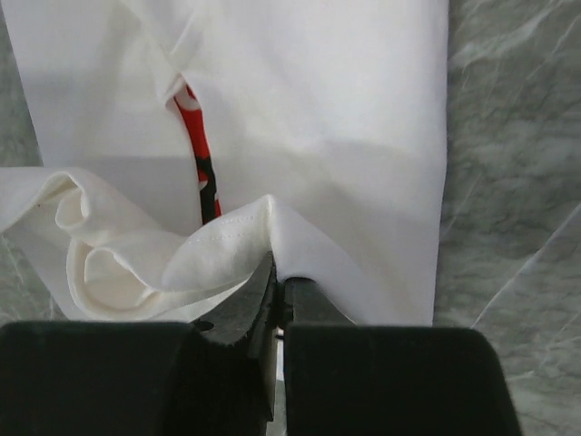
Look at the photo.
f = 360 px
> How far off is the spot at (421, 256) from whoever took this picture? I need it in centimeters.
17.7 cm.
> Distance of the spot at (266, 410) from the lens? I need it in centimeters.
7.4 cm.
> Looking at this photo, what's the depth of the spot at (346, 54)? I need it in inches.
6.0 in.
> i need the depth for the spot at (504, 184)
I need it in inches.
6.3 in.
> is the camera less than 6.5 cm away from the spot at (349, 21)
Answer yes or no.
No.
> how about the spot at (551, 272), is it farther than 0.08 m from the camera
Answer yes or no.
Yes.
